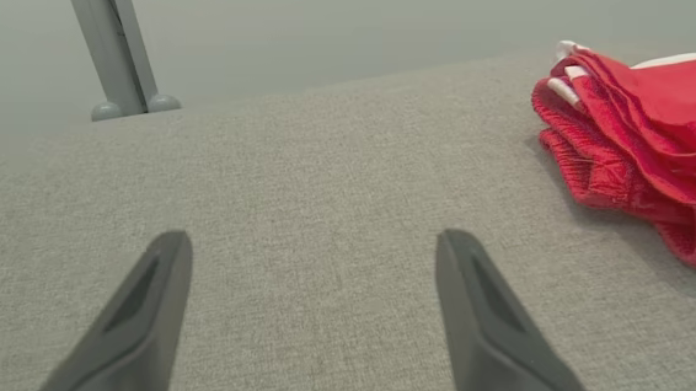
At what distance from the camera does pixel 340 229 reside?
279 mm

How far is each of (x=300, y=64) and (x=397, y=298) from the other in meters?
0.55

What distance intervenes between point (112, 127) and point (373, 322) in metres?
0.27

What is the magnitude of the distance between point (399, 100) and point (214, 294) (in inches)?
8.11

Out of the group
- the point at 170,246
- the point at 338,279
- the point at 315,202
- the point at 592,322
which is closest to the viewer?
the point at 170,246

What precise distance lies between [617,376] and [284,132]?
0.23m

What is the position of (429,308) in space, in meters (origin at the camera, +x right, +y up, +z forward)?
(0.031, -0.044, 0.236)

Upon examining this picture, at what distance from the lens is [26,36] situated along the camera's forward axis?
0.67 m

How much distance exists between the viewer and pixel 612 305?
0.23 metres

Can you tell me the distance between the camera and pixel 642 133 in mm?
253

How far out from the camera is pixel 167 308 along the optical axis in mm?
85

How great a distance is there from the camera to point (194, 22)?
696mm

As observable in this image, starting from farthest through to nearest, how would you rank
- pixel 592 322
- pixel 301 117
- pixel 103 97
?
pixel 103 97, pixel 301 117, pixel 592 322

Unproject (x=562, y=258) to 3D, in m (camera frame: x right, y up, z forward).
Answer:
(0.088, -0.026, 0.256)

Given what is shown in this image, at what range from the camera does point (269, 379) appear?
8.41 inches

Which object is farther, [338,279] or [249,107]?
[249,107]

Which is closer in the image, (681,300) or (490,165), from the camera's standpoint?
(681,300)

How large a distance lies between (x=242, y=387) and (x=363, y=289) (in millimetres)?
63

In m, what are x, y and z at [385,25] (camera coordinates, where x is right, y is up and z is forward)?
(0.043, 0.206, 0.736)

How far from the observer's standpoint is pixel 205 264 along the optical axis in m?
0.26

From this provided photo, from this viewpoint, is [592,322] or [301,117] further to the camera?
[301,117]

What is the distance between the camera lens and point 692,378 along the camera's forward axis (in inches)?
8.13

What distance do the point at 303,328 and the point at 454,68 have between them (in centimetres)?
28.1
